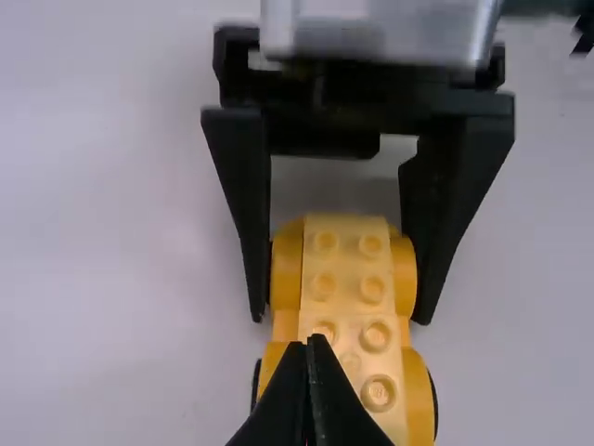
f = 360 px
Operator: Tell me how far into the scene the point at [516, 51] sits, measured from the camera.
Robot: 26.8 cm
Operator: Can you tell if the point at [148, 60] is more than 19 cm away from the camera? Answer yes or no.
Robot: yes
Operator: Please estimate how far the point at [553, 366] lies from the point at [29, 347].
Robot: 22.0 cm
Operator: Answer this for the image: the point at [462, 128] closer to the camera than the point at [497, 200]? Answer yes or no.
Robot: yes
Operator: Work out how far the point at [29, 347] is from the camera's viewpoint.
Robot: 15.0 cm
Operator: What's the 3D distance the point at [178, 411] to the point at [516, 51]?
Robot: 31.7 cm
